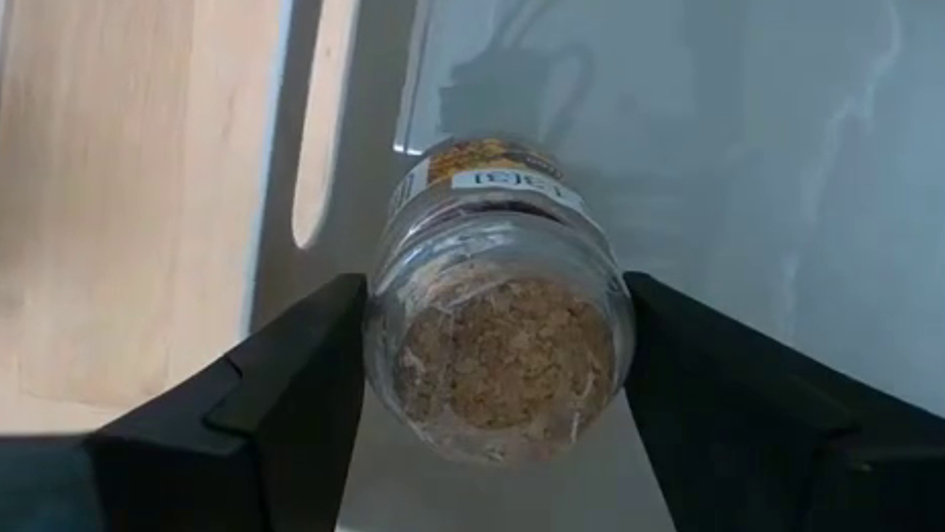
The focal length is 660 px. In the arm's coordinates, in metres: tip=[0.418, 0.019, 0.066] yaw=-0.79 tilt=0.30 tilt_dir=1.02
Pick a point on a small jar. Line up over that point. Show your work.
Small jar: pixel (495, 325)
Spot straight below the gripper: (488, 313)
Offset right in the picture ~ 0.001 m
Offset up in the picture ~ 0.004 m
Picture right, in the arm's axes = (cos(yaw), sin(yaw)) = (cos(-0.79), sin(-0.79)) = (0.704, -0.710)
Picture up, in the arm's axes = (-sin(yaw), cos(yaw)) = (0.710, 0.704)
Move = offset right * picture right + offset up * picture up = 0.001 * (0.704, -0.710) + 0.004 * (0.710, 0.704) = (0.004, 0.002) m
Goal = tip + move = (0.418, 0.019) + (0.004, 0.002) = (0.422, 0.021) m
Distance to move = sqrt(0.004**2 + 0.002**2) = 0.004 m
Already lined up (within 0.02 m)? 0.004 < 0.02, so yes
